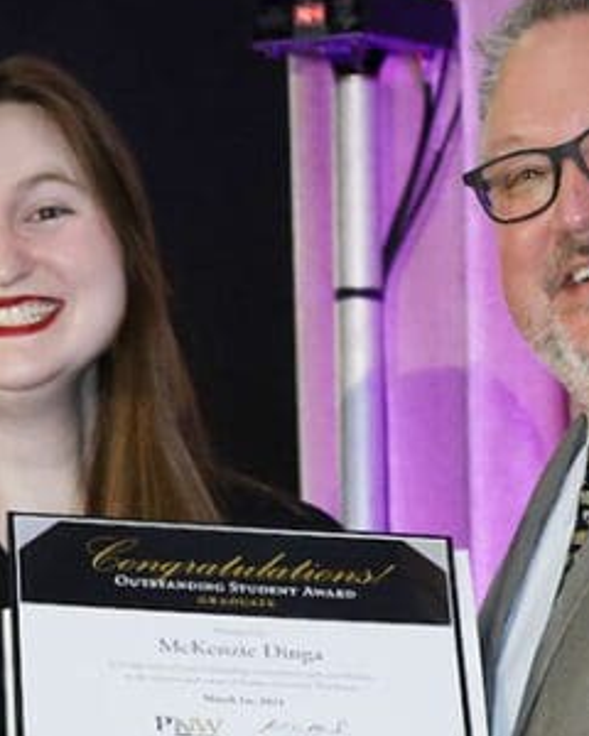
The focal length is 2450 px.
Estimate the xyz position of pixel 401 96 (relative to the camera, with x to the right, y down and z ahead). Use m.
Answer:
(0.17, -0.43, 3.95)

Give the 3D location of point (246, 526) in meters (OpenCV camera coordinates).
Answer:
(-0.05, 0.17, 2.68)

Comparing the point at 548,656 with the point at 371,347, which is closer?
the point at 548,656

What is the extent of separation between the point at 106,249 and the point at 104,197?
61 millimetres

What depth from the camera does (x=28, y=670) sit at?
7.86 feet

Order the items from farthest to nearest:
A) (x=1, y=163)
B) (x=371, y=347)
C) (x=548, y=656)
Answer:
(x=371, y=347), (x=1, y=163), (x=548, y=656)

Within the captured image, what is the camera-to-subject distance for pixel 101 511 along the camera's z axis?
9.19 feet

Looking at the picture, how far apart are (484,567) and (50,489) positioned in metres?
1.11

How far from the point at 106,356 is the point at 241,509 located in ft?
0.79

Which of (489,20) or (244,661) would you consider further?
(489,20)

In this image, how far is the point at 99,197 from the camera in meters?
2.83

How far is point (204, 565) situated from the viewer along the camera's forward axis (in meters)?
2.49

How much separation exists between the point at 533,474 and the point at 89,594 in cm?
141

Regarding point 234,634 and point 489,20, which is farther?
point 489,20

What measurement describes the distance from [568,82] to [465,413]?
134 centimetres

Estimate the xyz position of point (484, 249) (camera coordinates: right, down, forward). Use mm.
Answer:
(290, -181, 3744)

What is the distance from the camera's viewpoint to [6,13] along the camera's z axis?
455 cm

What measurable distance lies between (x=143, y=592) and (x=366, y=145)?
4.45 feet

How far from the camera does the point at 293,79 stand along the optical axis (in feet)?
13.4

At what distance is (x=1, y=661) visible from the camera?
265 centimetres

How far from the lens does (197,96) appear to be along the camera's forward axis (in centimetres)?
433

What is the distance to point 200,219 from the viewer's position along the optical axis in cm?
430

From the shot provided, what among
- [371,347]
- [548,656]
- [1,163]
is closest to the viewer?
[548,656]
